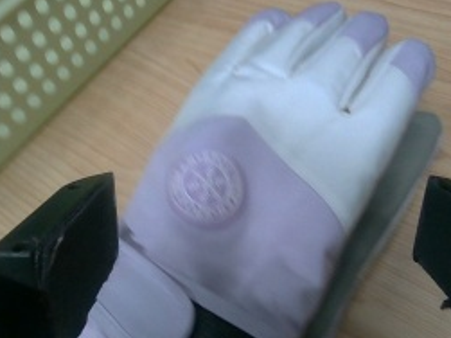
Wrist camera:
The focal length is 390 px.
Query: I'm about to grab the round embossed badge at pixel x=205, y=177. How wide is it?
Result: ~2.7 cm
